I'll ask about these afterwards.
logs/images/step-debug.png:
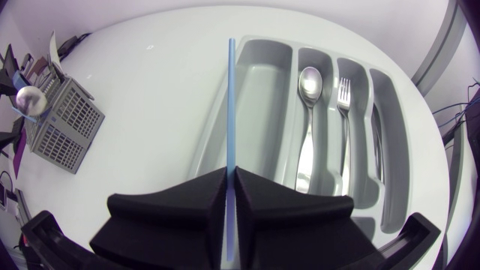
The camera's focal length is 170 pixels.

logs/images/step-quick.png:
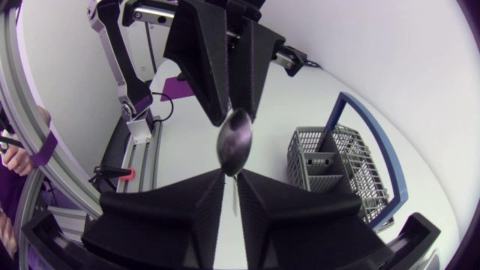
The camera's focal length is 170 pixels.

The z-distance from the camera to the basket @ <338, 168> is 25 cm.
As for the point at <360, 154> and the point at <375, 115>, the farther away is the point at <375, 115>.
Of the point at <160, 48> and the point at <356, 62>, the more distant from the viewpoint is the point at <160, 48>.
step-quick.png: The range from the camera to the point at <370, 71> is 57 cm.
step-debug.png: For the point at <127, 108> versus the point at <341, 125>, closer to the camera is the point at <341, 125>.
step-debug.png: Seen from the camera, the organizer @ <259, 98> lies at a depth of 26 cm.
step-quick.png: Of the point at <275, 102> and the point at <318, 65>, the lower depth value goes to the point at <275, 102>.
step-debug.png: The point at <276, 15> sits 41 cm from the camera.
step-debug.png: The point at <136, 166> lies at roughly 22 cm from the camera.
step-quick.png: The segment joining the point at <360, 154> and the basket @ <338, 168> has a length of 6 cm.
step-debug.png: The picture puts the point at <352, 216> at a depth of 12 cm.
